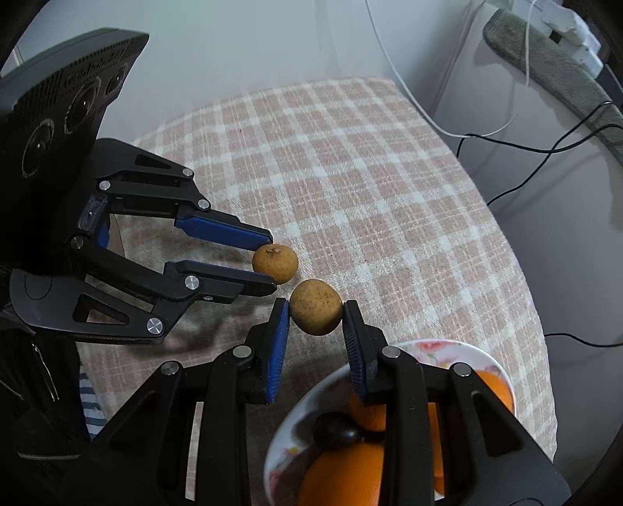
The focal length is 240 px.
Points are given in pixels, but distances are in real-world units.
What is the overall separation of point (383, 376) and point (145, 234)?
21.2 centimetres

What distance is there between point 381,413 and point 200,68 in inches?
14.06

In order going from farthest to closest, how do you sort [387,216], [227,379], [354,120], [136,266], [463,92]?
[463,92]
[354,120]
[387,216]
[136,266]
[227,379]

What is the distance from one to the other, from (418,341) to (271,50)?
0.331 m

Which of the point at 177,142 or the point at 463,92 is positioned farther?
the point at 463,92

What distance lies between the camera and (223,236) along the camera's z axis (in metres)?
0.136

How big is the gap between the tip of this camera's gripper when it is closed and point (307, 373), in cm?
5.1

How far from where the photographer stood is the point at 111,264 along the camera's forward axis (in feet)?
0.254

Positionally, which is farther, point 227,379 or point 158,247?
point 158,247

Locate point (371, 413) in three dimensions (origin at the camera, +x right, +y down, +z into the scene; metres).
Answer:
(0.028, 0.080, 0.092)

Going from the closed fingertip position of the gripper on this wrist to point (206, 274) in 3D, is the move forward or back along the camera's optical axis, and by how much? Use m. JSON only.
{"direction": "back", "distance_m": 0.022}

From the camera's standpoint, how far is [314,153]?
0.216 meters

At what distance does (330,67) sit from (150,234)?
0.306 metres

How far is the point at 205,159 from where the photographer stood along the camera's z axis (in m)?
0.211

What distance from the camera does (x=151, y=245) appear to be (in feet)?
0.571

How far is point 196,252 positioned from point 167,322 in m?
0.096

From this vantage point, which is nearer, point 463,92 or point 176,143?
point 176,143

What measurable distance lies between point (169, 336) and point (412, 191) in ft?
0.774

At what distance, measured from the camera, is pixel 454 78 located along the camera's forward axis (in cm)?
29.4

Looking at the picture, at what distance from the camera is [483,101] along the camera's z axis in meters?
0.263

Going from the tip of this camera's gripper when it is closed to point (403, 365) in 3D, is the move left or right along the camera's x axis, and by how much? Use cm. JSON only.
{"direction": "right", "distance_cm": 3.0}

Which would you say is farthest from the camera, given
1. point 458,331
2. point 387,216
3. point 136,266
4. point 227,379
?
point 387,216

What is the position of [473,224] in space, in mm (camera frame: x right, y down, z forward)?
(150, -20, 188)

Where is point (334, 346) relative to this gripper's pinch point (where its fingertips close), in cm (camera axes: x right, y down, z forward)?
(1.3, 3.1, 2.3)

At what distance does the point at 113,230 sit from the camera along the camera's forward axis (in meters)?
0.174

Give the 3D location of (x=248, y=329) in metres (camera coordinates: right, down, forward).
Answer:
(-0.044, 0.057, 0.153)

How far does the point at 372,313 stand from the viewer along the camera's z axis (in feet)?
0.529
